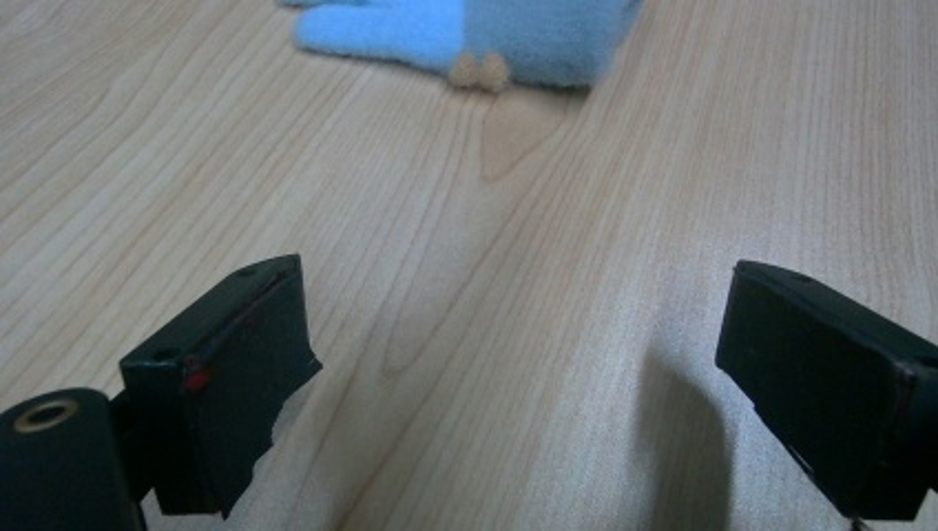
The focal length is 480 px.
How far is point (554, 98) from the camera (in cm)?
14.8
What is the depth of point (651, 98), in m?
0.147
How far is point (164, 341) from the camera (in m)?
0.063
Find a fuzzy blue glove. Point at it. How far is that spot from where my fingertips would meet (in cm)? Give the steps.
Where the fingertips would meet: at (509, 297), depth ~ 11.4 cm
Fuzzy blue glove: at (490, 43), depth ~ 14.4 cm
Ahead = object depth - fingertip depth = 14.4 - 11.4 = 3.0 cm
Right of the fingertips ~ -0.3 cm
Down from the fingertips ~ -7.5 cm
Distance = sqrt(ahead**2 + right**2 + down**2) = sqrt(3.0**2 + (-0.3)**2 + (-7.5)**2) = 8.1 cm
